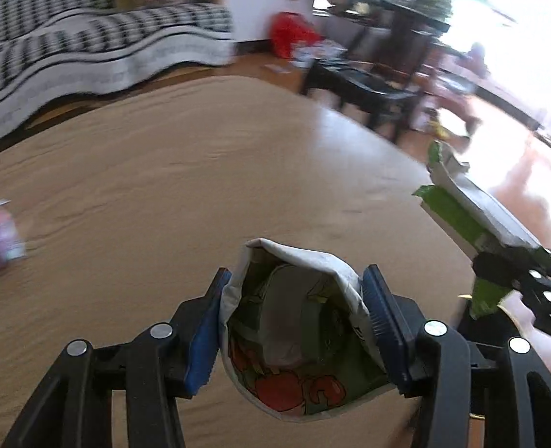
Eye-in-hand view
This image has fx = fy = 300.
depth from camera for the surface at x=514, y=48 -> The depth of the surface at x=514, y=48 is 185.4 centimetres.
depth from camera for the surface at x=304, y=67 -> The depth of the surface at x=304, y=67 is 188.0 centimetres.
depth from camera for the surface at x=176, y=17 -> The depth of the surface at x=176, y=17 is 78.4 centimetres.
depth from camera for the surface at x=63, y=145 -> The depth of the surface at x=63, y=145 is 31.9 centimetres.
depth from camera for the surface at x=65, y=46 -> The depth of the surface at x=65, y=46 is 58.1 centimetres.
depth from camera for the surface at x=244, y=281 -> The depth of the surface at x=244, y=281 is 10.0 centimetres.
